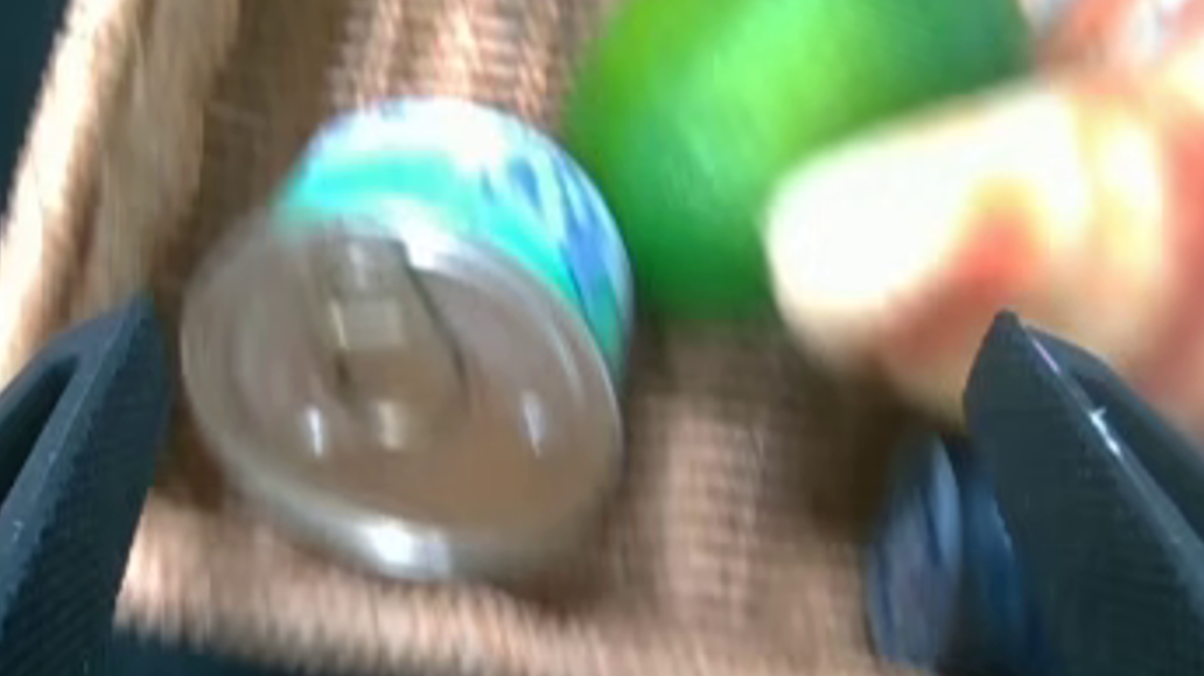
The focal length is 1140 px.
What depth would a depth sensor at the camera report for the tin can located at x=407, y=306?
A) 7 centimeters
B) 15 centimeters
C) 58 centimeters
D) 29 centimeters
B
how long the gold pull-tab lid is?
3 centimeters.
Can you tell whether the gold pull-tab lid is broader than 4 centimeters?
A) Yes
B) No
B
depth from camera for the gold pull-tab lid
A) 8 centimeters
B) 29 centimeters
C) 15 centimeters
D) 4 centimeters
C
